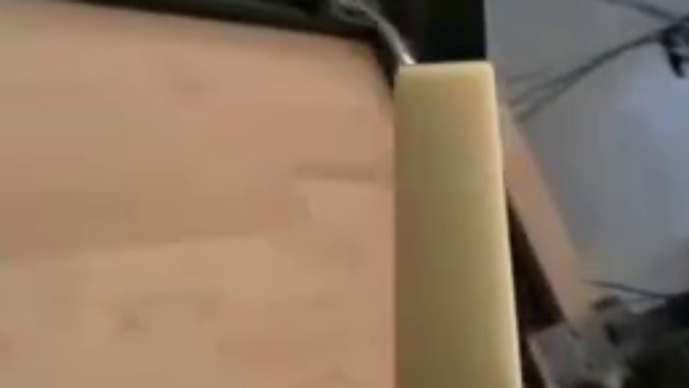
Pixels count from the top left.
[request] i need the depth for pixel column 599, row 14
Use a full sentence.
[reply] Looking through the camera, pixel column 599, row 14 is about 385.3 centimetres away.
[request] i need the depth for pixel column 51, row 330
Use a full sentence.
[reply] Looking through the camera, pixel column 51, row 330 is about 41.7 centimetres away.
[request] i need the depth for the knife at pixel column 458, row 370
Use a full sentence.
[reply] Looking through the camera, the knife at pixel column 458, row 370 is about 9.4 centimetres away.
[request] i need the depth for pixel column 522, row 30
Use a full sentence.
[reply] Looking through the camera, pixel column 522, row 30 is about 320.8 centimetres away.
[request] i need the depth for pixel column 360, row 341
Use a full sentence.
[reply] Looking through the camera, pixel column 360, row 341 is about 55.9 centimetres away.
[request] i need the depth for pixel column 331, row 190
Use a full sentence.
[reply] Looking through the camera, pixel column 331, row 190 is about 61.3 centimetres away.
